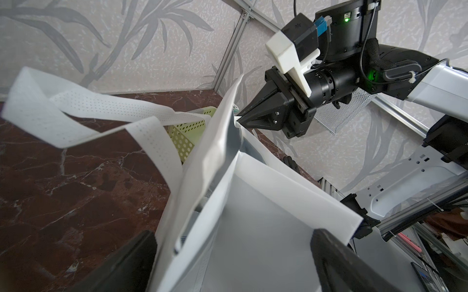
Operator: left or right of the gripper, the green perforated basket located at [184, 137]?
[1] right
[2] left
Robot: [2]
Operator: Give me the range from the camera to the green perforated basket.
[1] 16 inches
[2] 28 inches
Robot: [1]
